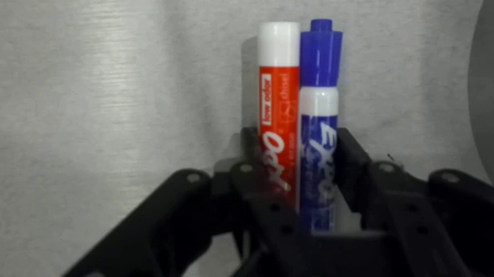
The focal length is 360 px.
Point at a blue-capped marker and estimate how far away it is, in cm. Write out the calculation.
Pixel: (321, 41)
Edge pixels: (299, 125), (336, 126)
Span in the image = sqrt((336 - 299)^2 + (126 - 125)^2) = 37 px
Physical span ≈ 1.6 cm
Depth = focal length * physical span / span in the image = 360 * 1.6 / 37 = 15.6 cm
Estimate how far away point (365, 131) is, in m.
0.177
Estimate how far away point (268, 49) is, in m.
0.149
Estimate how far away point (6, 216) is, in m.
0.192
